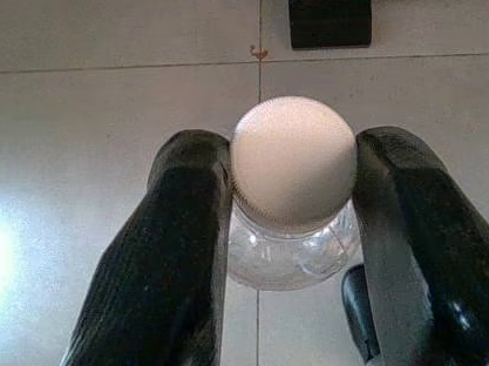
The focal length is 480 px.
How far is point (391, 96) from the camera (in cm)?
65.0
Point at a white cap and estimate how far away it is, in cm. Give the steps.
Position in the image: (293, 149)
Edge pixels: (293, 96), (293, 234)
Span in pixels = 234 - 96 = 138 px
True span ≈ 2.7 cm
Distance = focal length · true span / span in pixels = 480 · 2.7 / 138 = 9.4 cm
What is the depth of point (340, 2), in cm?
63.8
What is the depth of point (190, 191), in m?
0.07
